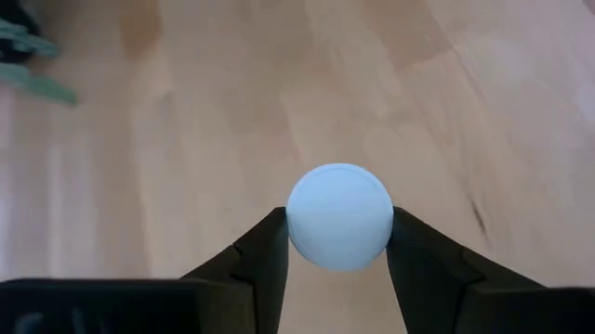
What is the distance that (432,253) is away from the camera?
7.0 cm

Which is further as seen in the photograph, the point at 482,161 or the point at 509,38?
the point at 509,38

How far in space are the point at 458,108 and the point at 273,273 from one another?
0.660 ft

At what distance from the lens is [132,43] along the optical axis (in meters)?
0.315

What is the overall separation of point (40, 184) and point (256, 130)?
0.218 meters

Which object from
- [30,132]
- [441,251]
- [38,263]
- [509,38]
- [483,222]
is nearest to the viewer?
[441,251]

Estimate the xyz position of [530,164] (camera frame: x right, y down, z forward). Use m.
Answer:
(0.153, -0.004, 0.199)

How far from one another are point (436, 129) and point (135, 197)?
249mm

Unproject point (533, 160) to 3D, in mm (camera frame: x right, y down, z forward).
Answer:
(155, -6, 199)

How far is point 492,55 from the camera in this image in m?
0.227

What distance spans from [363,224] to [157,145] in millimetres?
228

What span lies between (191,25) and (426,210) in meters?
0.282

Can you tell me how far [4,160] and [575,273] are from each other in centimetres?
48.5

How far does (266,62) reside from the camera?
27.0 centimetres

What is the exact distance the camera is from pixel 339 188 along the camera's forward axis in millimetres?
104

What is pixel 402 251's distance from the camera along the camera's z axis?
87mm

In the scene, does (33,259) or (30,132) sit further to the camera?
(30,132)

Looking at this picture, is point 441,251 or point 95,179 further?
point 95,179

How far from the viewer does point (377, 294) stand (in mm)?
194

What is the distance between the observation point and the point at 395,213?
99mm

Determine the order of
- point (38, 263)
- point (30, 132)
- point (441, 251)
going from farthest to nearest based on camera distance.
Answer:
point (30, 132), point (38, 263), point (441, 251)

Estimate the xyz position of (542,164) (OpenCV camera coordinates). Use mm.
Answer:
(160, -4, 197)

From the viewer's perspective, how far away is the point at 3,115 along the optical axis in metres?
0.324
